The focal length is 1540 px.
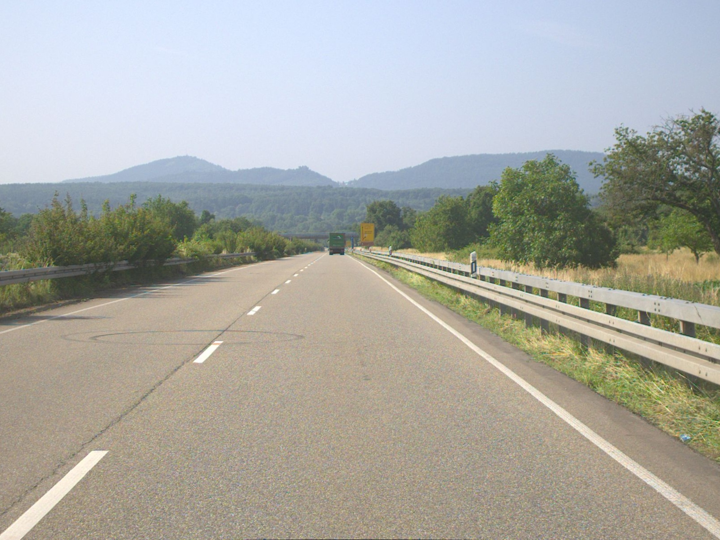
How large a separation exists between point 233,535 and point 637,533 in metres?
2.13

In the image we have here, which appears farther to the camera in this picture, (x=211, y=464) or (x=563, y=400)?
(x=563, y=400)

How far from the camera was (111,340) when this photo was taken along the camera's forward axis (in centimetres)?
2267

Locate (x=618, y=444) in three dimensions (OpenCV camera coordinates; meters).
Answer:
(1.95, 1.31, 11.66)

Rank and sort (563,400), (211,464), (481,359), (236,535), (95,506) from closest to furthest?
(236,535)
(95,506)
(211,464)
(563,400)
(481,359)

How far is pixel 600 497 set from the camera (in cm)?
930

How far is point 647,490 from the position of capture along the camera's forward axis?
9484 mm

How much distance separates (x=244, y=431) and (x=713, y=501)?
436 centimetres

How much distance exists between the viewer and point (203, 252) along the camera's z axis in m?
75.9

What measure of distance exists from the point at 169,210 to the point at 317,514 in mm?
55135

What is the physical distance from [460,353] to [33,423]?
28.7ft

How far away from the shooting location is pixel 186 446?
37.7 ft

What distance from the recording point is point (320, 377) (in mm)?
17009

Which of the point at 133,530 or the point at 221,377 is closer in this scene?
the point at 133,530

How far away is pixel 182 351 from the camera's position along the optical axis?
67.5 feet

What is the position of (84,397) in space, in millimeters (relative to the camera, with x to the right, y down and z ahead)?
(-2656, 1220, 14876)

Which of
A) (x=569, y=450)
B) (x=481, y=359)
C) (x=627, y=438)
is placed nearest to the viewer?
(x=569, y=450)

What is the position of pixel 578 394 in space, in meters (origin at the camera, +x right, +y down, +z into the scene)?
(2.14, 1.22, 15.17)

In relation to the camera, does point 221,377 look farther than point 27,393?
Yes

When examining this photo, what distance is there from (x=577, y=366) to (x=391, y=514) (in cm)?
1057

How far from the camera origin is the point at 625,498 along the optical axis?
929 centimetres

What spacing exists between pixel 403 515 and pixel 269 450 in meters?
2.70

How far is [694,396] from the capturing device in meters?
14.4
